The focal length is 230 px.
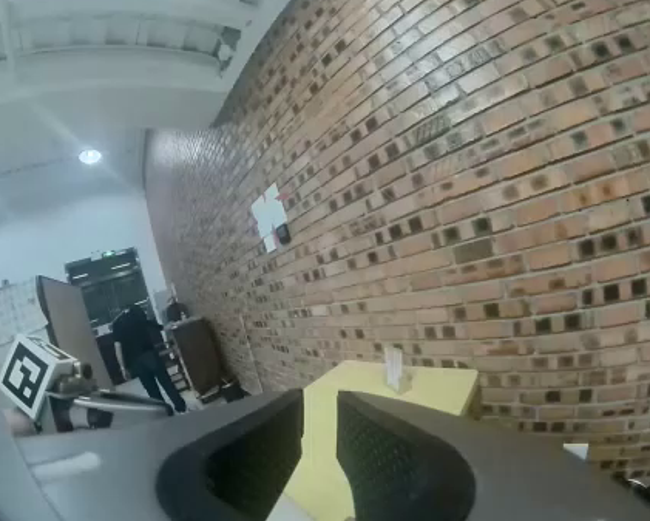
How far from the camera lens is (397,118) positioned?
26.10 inches

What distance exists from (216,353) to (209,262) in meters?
1.327

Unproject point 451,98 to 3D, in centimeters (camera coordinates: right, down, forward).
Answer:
(35.0, -45.5, 53.7)

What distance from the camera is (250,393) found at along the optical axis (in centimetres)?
232.2

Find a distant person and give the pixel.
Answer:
(144, 354)

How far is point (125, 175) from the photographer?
4.597 m

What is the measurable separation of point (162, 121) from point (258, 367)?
7.029 feet

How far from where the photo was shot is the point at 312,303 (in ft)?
3.817

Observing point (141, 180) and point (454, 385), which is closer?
point (454, 385)

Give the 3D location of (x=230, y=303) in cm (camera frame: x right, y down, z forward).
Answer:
(-86.7, 39.1, 202.2)

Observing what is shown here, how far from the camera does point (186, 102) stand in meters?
1.279

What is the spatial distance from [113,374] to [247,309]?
4.953 m

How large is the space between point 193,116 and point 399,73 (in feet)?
4.959

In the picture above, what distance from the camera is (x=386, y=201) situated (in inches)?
30.04

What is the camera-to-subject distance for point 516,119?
442 mm

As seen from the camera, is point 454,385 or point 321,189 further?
point 321,189

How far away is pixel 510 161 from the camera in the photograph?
48.1cm
